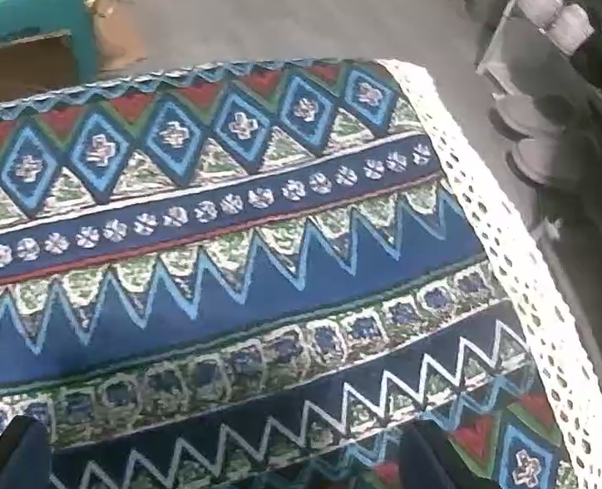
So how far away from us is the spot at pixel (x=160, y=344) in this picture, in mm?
204mm
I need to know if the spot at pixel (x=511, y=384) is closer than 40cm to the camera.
Yes
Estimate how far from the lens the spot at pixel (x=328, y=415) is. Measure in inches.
7.8in
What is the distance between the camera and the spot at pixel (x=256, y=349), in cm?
21.0cm
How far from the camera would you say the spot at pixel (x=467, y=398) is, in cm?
20.2cm
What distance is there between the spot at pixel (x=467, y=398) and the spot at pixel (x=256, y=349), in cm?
9.2cm
